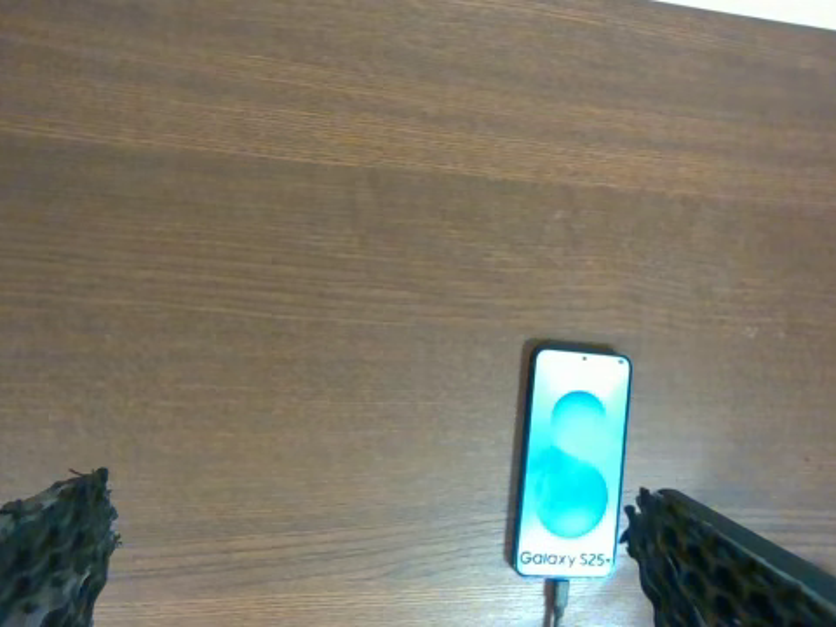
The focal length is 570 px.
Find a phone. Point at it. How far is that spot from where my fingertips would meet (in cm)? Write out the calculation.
Where the fingertips would meet: pixel (378, 515), depth: about 9.5 cm
Phone: pixel (579, 391), depth: about 39.6 cm
Ahead = object depth - fingertip depth = 39.6 - 9.5 = 30.1 cm
Right of the fingertips: about 13.8 cm
Down from the fingertips: about 2.0 cm
Distance = sqrt(ahead^2 + right^2 + down^2) = sqrt(30.1^2 + 13.8^2 + 2.0^2) = 33.2 cm
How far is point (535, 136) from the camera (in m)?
0.406
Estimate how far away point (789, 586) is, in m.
0.065
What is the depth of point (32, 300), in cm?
33.8
